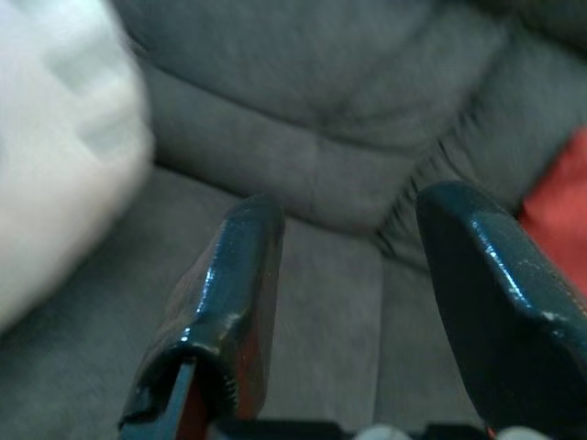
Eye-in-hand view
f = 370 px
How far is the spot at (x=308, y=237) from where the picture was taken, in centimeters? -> The spot at (x=308, y=237) sits about 50.2 cm away.
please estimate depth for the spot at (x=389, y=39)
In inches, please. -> I'd estimate 16.3 in.
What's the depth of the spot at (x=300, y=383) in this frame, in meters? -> Maybe 0.366 m.
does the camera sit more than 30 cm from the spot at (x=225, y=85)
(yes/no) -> yes
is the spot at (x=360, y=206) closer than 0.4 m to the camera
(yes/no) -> no
